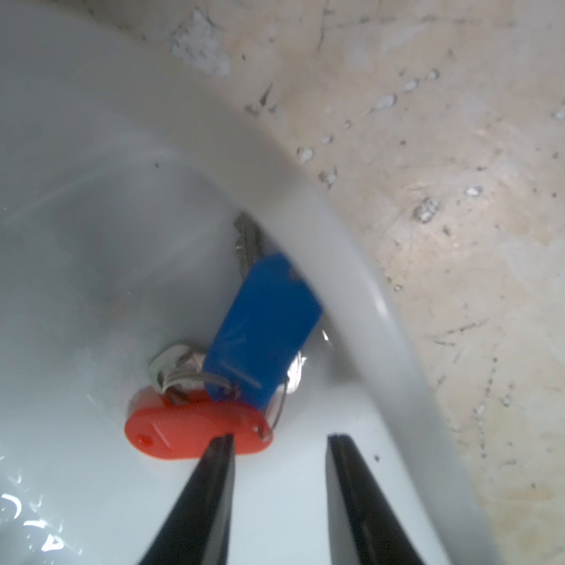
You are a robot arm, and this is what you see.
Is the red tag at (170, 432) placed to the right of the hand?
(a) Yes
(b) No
b
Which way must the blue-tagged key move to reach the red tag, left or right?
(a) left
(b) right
a
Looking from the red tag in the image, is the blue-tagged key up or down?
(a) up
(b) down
a
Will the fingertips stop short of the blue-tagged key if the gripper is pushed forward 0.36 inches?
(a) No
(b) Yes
b
